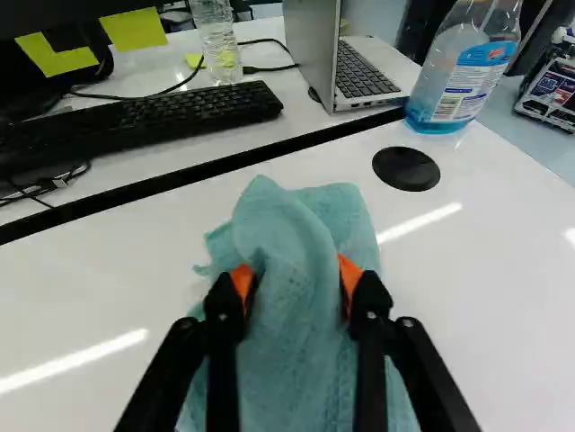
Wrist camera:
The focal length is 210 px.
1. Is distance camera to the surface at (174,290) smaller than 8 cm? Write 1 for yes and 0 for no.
0
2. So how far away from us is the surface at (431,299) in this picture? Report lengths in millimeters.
201
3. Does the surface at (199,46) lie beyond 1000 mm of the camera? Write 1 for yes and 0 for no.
0
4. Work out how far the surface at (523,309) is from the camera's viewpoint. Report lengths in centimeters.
19.5
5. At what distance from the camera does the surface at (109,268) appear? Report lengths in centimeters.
21.5
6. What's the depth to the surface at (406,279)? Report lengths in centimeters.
21.1
